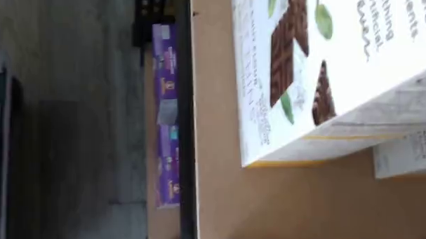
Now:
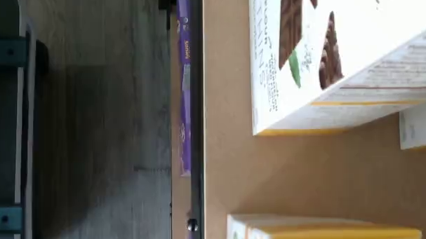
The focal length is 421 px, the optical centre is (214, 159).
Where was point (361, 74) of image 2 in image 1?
[352, 113]
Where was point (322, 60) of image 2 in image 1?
[315, 101]
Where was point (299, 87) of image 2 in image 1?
[292, 123]
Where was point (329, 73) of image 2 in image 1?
[322, 112]
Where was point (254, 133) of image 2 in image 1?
[243, 165]
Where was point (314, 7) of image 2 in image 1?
[306, 55]
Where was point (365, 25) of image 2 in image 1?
[356, 73]
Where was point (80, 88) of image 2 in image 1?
[53, 123]
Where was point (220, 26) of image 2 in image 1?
[209, 68]
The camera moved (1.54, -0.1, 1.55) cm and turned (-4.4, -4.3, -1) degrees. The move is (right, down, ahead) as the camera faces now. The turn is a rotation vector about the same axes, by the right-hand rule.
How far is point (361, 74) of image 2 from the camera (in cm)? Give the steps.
Same point in image 1: (352, 113)
Lens distortion: small
Corrected for the turn = (352, 113) rotated by (4.4, 4.3, 1) degrees = (391, 81)
Parallax in x = 391 − 361 = 30 px
Pixels from centre = 391 − 214 = 177 px
Depth = (focal length × move right − pixels from centre × move ahead) ÷ parallax = (421 × 1.54 − 177 × 1.55) ÷ 30 = (648.34 − 274.35) ÷ 30 = 373.99 ÷ 30 = 12.5 cm
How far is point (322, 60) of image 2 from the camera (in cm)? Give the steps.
Same point in image 1: (315, 101)
Lens distortion: small
Corrected for the turn = (315, 101) rotated by (4.4, 4.3, 1) degrees = (352, 68)
Parallax in x = 352 − 322 = 30 px
Pixels from centre = 352 − 214 = 138 px
Depth = (focal length × move right − pixels from centre × move ahead) ÷ parallax = (421 × 1.54 − 138 × 1.55) ÷ 30 = (648.34 − 213.9) ÷ 30 = 434.44 ÷ 30 = 14.5 cm
